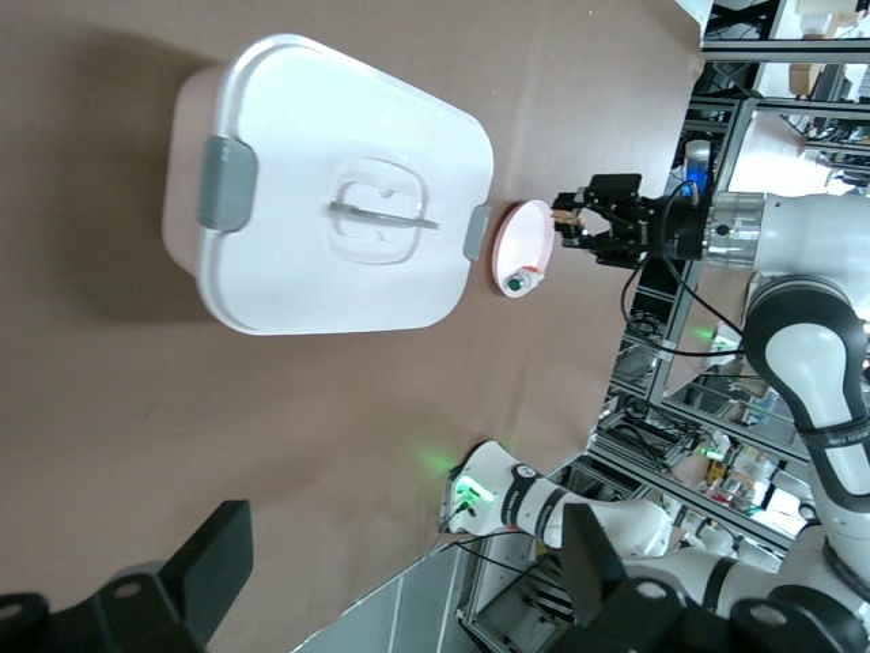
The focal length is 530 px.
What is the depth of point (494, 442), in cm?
116.2
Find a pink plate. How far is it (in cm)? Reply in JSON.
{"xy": [521, 236], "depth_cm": 96.4}
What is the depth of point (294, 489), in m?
0.756
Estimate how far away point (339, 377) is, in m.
0.751
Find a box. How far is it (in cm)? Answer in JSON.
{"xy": [326, 136], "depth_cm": 42.8}
